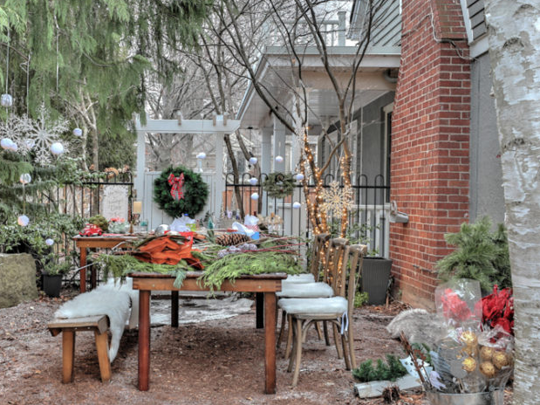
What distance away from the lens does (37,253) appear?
29.1 ft

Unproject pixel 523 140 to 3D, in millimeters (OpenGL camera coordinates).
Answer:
(940, 230, -2604)

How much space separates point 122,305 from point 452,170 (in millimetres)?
3633

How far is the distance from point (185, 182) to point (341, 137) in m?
2.19

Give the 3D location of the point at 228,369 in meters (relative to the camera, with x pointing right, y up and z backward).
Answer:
(-0.33, -1.33, -5.37)

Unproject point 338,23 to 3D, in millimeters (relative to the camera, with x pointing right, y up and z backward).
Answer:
(1040, 2768, -10455)

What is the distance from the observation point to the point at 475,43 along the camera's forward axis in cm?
691

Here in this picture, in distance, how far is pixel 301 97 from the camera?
949 cm

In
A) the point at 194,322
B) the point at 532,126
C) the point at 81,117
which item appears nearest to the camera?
the point at 532,126

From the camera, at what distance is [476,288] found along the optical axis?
121 inches

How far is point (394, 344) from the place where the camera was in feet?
20.2

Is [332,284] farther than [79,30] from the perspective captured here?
Yes

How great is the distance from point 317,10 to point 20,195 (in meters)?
7.31

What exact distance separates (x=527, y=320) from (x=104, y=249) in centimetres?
644

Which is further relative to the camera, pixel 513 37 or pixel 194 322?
pixel 194 322

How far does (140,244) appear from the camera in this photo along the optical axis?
4968mm

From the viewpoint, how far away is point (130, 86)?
535 centimetres

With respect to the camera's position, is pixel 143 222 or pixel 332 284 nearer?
pixel 332 284

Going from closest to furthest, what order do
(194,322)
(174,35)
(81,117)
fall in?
(174,35) < (194,322) < (81,117)

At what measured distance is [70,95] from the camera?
586 centimetres

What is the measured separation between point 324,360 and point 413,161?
9.98 ft

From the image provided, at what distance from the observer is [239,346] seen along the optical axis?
20.2 feet

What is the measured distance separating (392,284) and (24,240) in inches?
189
